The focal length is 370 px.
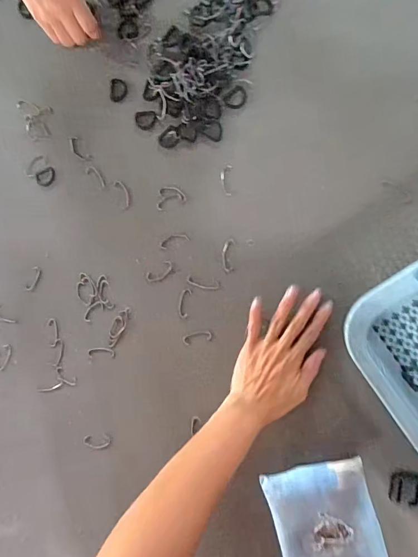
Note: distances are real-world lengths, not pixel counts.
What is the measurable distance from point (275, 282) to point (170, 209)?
6.33 inches

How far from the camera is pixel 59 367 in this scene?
1.634ft

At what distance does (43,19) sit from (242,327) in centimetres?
44.5

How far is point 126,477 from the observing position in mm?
484

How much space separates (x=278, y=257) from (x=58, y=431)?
0.36 metres

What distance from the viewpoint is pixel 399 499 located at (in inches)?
16.92

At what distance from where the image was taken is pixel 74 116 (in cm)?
50.4

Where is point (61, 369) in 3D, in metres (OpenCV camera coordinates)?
(-0.198, 0.122, 0.497)

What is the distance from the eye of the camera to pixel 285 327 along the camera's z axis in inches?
17.04

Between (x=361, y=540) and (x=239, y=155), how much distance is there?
1.527 feet

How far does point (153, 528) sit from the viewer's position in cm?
29.0

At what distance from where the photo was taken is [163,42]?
484 millimetres

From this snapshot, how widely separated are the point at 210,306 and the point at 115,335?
0.13m

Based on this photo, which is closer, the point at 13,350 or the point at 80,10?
the point at 80,10

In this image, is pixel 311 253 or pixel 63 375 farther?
pixel 63 375

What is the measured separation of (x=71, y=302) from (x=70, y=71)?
0.31 meters

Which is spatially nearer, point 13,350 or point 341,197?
point 341,197

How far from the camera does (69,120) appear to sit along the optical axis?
0.51m

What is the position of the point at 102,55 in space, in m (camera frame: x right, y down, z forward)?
(-0.141, -0.297, 0.494)

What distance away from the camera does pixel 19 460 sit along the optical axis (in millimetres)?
493

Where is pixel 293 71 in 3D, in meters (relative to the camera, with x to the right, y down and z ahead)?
(0.103, -0.252, 0.451)
